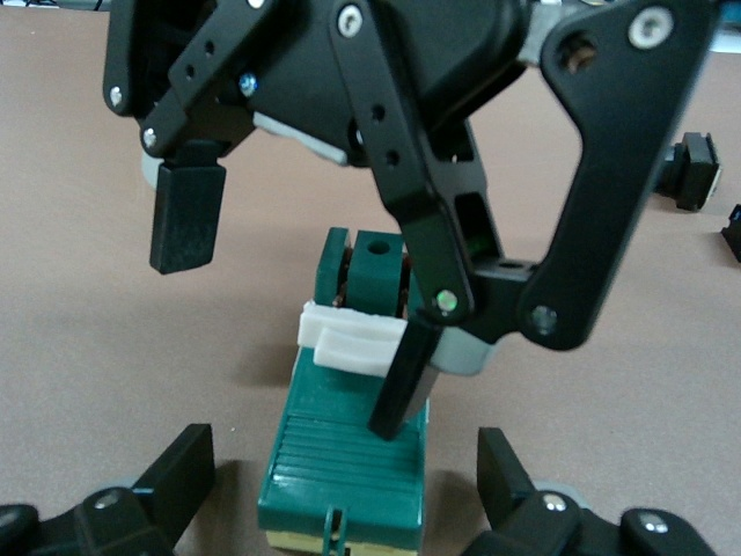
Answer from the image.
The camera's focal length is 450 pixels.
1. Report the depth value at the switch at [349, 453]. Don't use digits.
Twelve centimetres
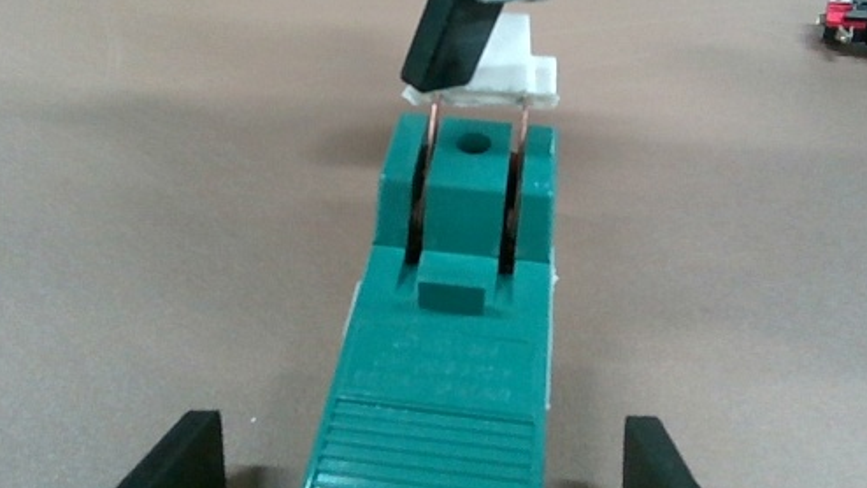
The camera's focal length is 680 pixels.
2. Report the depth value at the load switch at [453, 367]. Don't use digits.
Thirteen centimetres
